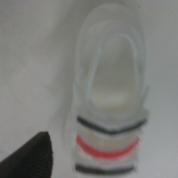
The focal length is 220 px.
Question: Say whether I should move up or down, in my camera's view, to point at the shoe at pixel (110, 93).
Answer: up

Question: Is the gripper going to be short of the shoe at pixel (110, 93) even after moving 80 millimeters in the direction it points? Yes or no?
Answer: no

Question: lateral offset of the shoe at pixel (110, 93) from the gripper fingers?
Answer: left 7 millimeters

